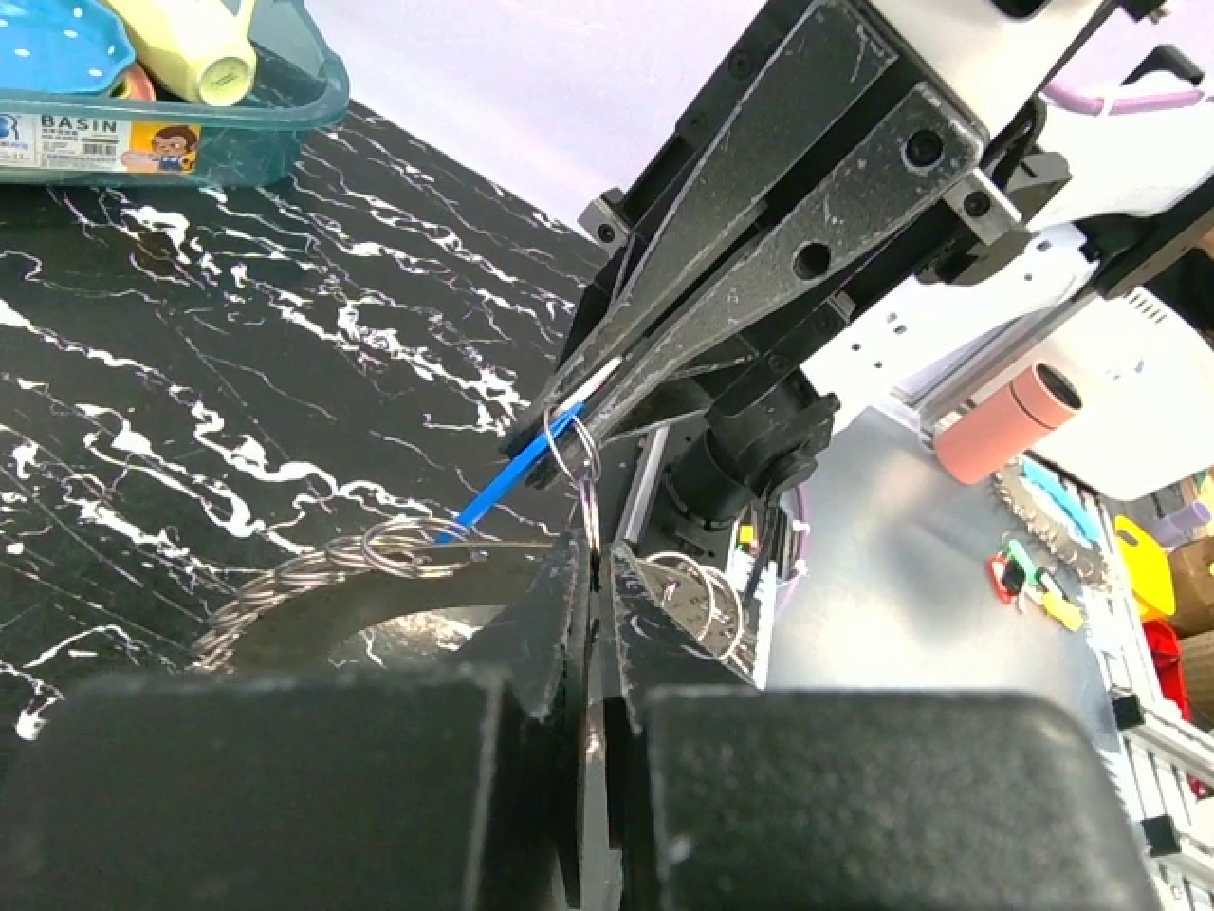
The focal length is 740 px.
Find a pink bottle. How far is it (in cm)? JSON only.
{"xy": [1038, 399], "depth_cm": 70.5}
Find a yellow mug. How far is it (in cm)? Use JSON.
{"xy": [192, 42], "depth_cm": 53.6}
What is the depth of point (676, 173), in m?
0.200
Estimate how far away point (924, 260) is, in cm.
19.6
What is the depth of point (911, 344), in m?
0.465
